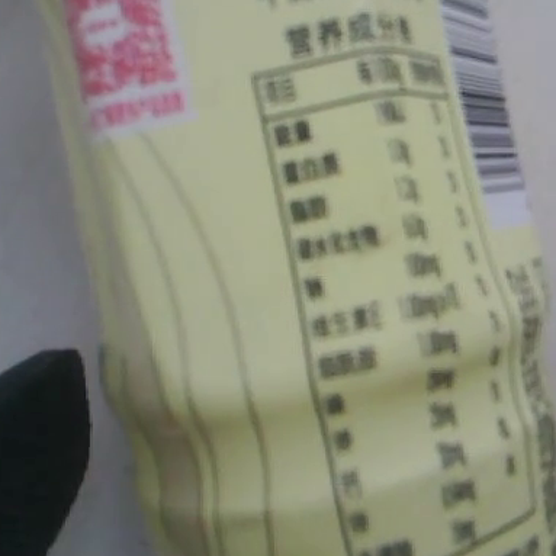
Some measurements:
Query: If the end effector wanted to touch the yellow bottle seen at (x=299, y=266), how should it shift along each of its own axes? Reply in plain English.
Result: Looks like 9 mm to the left, 42 mm up and 36 mm back.
